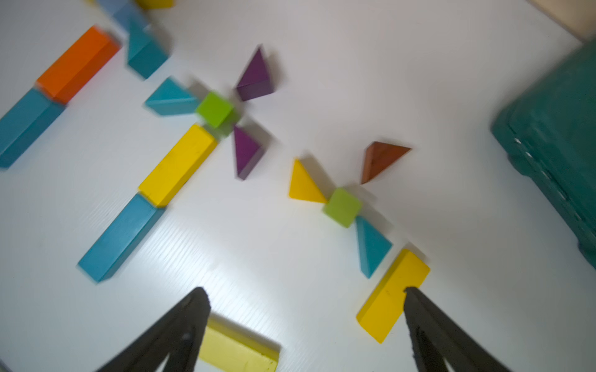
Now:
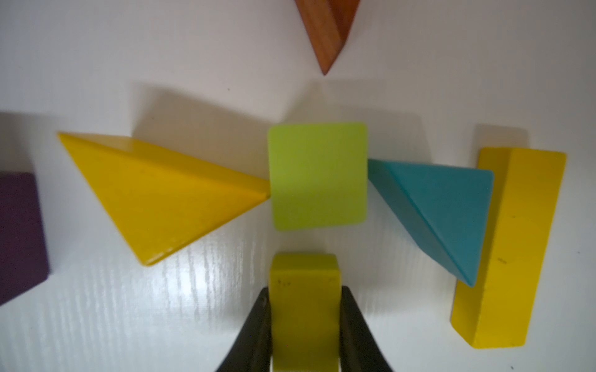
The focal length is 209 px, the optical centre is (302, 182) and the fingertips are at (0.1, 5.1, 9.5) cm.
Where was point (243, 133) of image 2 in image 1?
[325, 183]
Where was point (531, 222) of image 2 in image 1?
[405, 286]
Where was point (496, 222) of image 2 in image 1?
[391, 275]
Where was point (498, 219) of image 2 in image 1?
[392, 274]
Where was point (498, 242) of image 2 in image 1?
[388, 284]
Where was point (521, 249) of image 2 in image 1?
[397, 295]
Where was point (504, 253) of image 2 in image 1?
[390, 290]
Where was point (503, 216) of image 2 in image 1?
[395, 274]
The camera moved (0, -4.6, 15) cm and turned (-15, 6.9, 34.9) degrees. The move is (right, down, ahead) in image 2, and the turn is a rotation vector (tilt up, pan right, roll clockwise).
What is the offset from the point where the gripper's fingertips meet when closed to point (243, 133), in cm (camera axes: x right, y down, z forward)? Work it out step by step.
Match in image 1: (325, 183)
Lens distortion: small
With the camera's turn undone = (325, 183) rotated by (15, -6.9, -34.9) degrees = (281, 124)
Disparity in x = 281 - 243 = 38 px
Pixels from centre = 281 - 302 = -21 px
Depth = (focal length * move right - pixels from centre * move ahead) / disparity = (209 * 0 - (-21) * 15) / 38 = (0 - (-315)) / 38 = 315 / 38 = 8.3 cm
Right of the camera = (x - centre x) * depth / focal length = (243 - 302) * 8.3 / 209 = -2.3 cm
Down from the camera = (y - centre y) * depth / focal length = (133 - 182) * 8.3 / 209 = -1.9 cm
Offset = (right, down, depth) - fingertips = (-2.3, -1.9, 8.3) - (0.1, 5.1, 9.5) = (-2.4, -7.0, -1.2) cm
Between the fingers? no
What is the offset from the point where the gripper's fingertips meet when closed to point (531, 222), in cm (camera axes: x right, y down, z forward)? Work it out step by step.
Match in image 1: (405, 286)
Lens distortion: small
With the camera's turn undone = (405, 286) rotated by (15, -6.9, -34.9) degrees = (393, 163)
Disparity in x = 393 - 531 = -138 px
Pixels from centre = 393 - 302 = 91 px
Depth = (focal length * move right - pixels from centre * move ahead) / disparity = (209 * 0 - 91 * 15) / (-138) = (0 - 1365) / (-138) = -1365 / (-138) = 9.9 cm
Right of the camera = (x - centre x) * depth / focal length = (531 - 302) * 9.9 / 209 = 10.8 cm
Down from the camera = (y - centre y) * depth / focal length = (222 - 182) * 9.9 / 209 = 1.9 cm
Offset = (right, down, depth) - fingertips = (10.8, 1.9, 9.9) - (0.1, 5.1, 9.5) = (10.7, -3.2, 0.4) cm
Between the fingers? no
